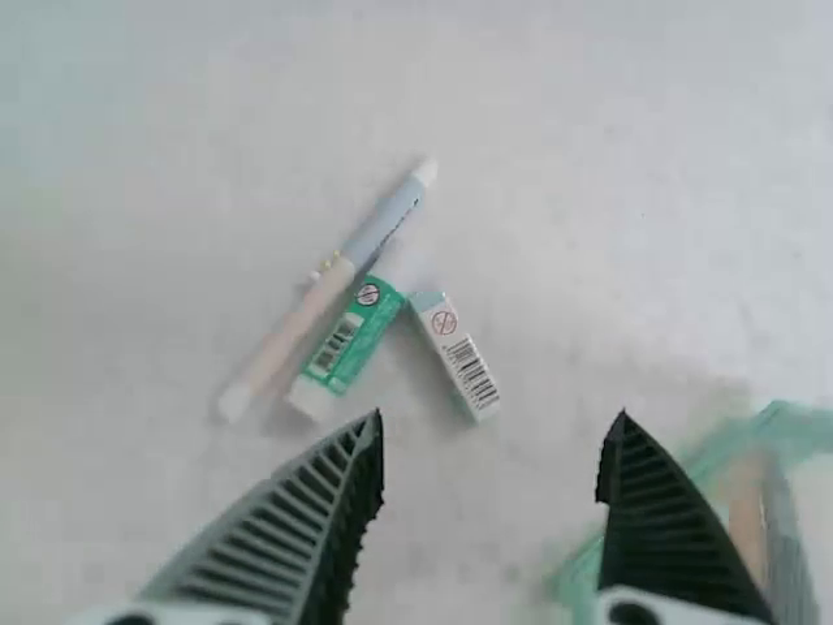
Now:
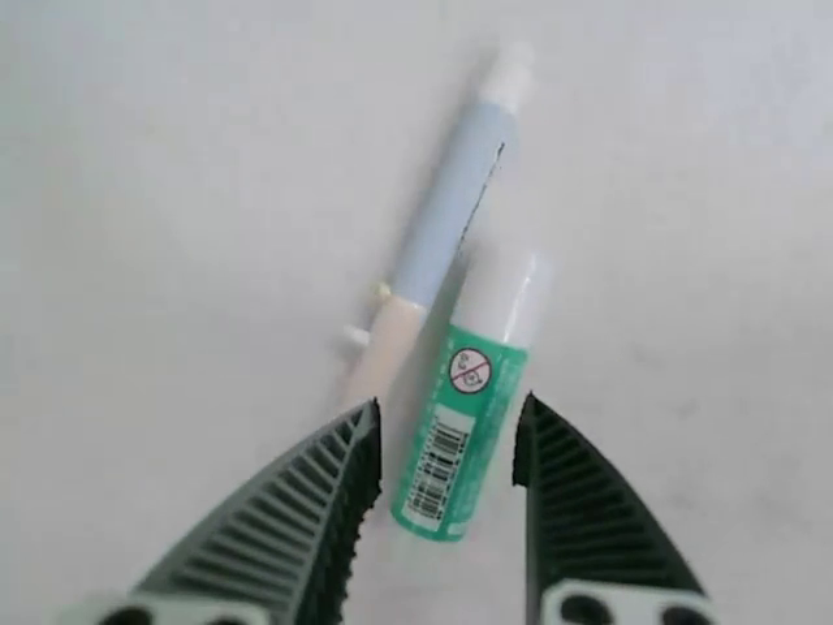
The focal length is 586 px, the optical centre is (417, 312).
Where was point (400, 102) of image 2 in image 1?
[368, 165]
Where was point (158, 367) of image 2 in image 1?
[182, 266]
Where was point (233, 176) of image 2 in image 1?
[265, 175]
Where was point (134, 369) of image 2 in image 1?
[166, 263]
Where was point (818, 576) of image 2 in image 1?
[543, 484]
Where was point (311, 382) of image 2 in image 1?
[275, 297]
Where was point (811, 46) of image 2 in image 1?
[579, 199]
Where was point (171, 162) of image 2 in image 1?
[231, 158]
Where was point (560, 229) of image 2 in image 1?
[437, 252]
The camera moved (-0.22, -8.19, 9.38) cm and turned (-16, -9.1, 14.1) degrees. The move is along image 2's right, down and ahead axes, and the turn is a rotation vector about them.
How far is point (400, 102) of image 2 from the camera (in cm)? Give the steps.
Match in image 1: (368, 165)
Lens distortion: small
Without the rotation = (368, 165) rotated by (16, 9.1, -14.1) degrees = (401, -17)
Shift in y = -17 - 102 = -119 px
Pixels from centre = -17 - 312 = -329 px
Depth = (focal length * move down - pixels from centre * move ahead) / shift = (586 * (-8.19) - (-329) * 9.38) / (-119) = (-4799.34 - (-3086.02)) / (-119) = -1713.32 / (-119) = 14.4 cm
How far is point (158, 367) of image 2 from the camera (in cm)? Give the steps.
Match in image 1: (182, 266)
Lens distortion: small
Without the rotation = (182, 266) rotated by (16, 9.1, -14.1) degrees = (251, 151)
Shift in y = 151 - 367 = -216 px
Pixels from centre = 151 - 312 = -161 px
Depth = (focal length * move down - pixels from centre * move ahead) / shift = (586 * (-8.19) - (-161) * 9.38) / (-216) = (-4799.34 - (-1510.18)) / (-216) = -3289.16 / (-216) = 15.2 cm
